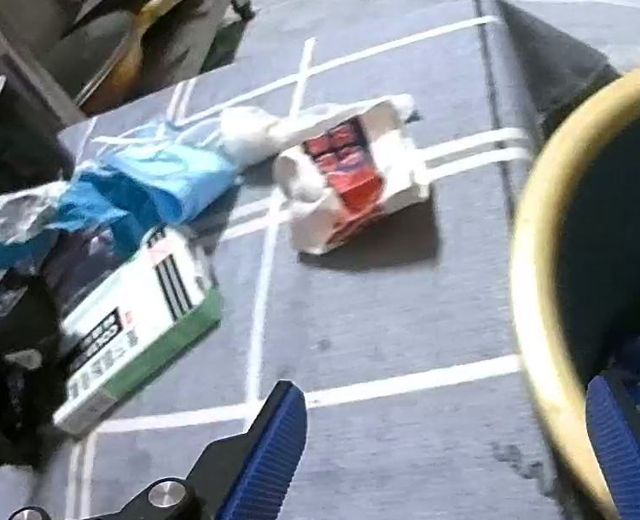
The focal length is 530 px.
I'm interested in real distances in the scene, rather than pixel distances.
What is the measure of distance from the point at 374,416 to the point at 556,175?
126mm

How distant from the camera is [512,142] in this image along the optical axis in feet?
0.832

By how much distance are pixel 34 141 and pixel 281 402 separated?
41.7cm

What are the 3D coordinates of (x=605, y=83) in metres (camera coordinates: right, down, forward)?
(0.231, -0.151, 0.372)

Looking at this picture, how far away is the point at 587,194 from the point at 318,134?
6.08 inches

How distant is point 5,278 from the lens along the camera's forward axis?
0.852ft

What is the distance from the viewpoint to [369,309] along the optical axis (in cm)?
24.0

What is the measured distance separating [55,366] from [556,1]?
76.7 centimetres

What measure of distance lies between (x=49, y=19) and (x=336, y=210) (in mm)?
1011

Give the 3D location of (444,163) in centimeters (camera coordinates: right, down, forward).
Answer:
(6.4, -5.1, 26.8)

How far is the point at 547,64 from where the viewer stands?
359mm

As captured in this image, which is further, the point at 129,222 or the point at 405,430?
the point at 129,222

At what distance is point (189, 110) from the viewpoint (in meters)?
0.414

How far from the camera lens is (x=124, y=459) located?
25.8cm

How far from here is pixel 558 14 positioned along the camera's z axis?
0.635 metres

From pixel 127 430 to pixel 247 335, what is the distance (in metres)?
0.090

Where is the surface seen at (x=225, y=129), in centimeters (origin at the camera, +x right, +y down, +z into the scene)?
(-6.1, -8.0, 31.6)

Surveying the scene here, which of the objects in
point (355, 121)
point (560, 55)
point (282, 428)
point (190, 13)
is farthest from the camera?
point (190, 13)

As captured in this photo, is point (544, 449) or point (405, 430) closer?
point (544, 449)

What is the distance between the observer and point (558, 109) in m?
0.375

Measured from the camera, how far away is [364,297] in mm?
245

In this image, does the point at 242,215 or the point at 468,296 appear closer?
the point at 468,296

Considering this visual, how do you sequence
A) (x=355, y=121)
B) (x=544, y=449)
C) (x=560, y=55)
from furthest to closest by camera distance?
(x=560, y=55), (x=355, y=121), (x=544, y=449)
